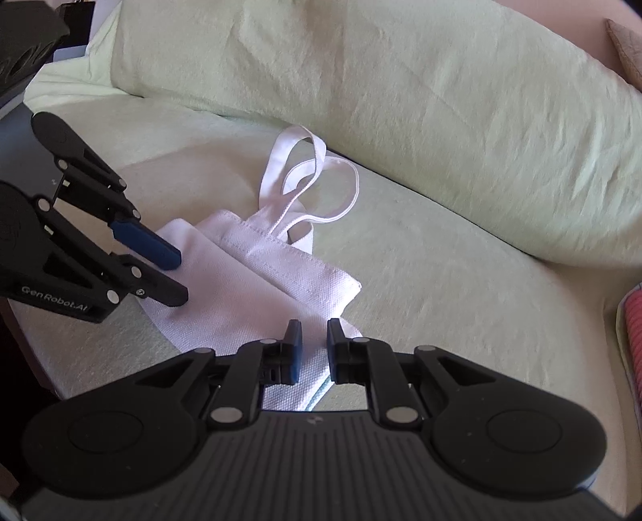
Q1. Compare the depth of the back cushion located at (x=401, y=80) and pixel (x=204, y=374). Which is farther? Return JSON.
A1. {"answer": "back cushion located at (x=401, y=80)"}

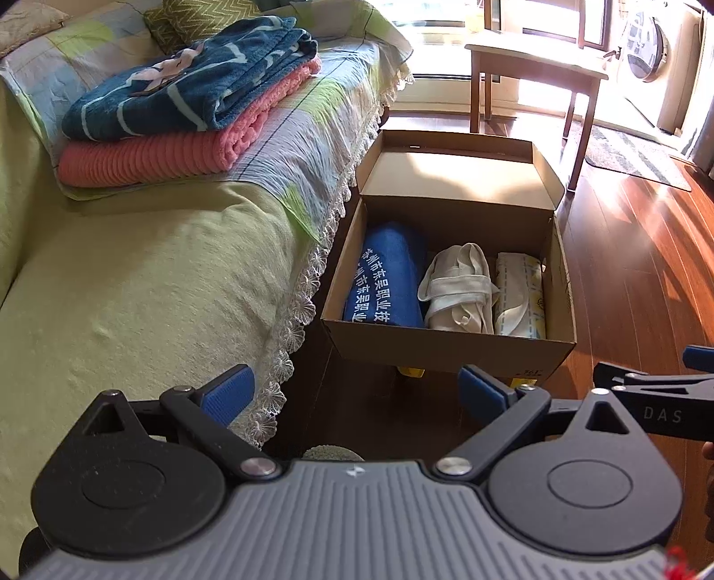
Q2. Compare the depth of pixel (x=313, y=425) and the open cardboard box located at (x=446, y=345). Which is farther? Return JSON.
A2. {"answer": "pixel (x=313, y=425)"}

